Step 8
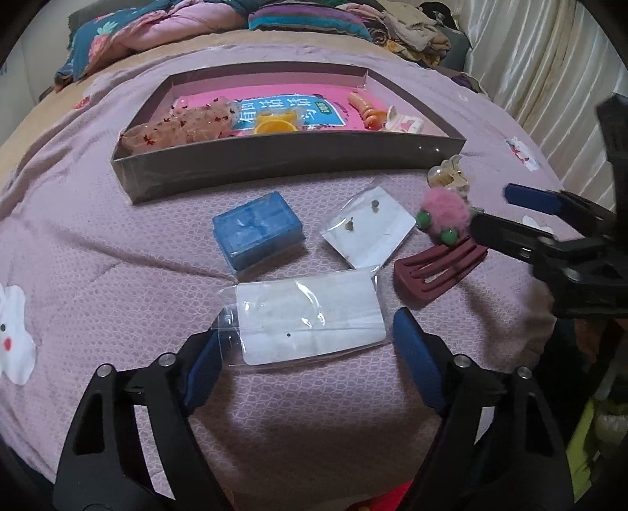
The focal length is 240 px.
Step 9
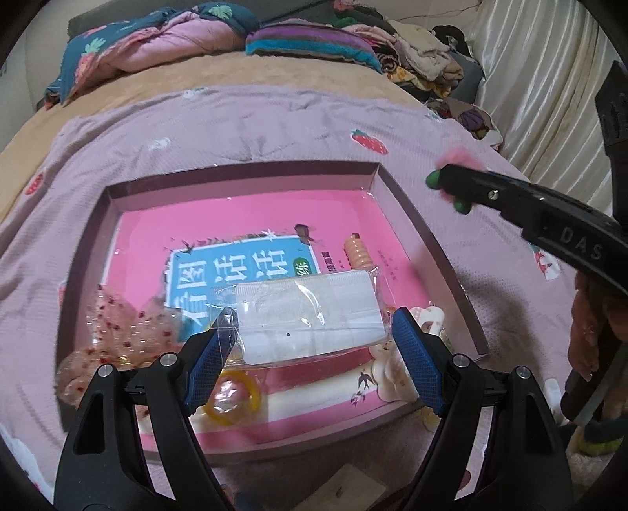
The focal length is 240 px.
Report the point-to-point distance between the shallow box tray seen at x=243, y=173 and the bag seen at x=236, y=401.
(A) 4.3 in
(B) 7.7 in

B

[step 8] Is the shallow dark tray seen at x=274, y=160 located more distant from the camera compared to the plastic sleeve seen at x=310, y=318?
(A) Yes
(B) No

A

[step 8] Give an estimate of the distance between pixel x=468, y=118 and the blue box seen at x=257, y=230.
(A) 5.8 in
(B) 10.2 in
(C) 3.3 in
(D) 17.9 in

D

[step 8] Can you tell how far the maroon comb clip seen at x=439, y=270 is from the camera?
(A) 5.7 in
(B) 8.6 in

A

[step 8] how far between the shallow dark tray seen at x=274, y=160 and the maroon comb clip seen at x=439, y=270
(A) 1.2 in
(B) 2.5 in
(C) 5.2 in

C

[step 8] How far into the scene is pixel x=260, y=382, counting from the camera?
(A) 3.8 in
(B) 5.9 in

A

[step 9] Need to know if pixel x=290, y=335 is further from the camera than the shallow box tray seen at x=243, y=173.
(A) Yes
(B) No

B

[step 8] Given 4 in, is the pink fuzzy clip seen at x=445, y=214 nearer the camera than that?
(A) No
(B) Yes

A

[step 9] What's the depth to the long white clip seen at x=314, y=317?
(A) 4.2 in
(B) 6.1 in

A

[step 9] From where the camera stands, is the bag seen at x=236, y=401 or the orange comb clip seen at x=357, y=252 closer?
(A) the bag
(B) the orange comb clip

A

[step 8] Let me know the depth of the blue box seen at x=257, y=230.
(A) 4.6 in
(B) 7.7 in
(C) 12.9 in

A

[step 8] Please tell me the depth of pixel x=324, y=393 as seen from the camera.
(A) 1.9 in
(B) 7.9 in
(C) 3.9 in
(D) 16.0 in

C

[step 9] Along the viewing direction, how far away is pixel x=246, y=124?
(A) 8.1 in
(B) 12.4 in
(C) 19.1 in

B

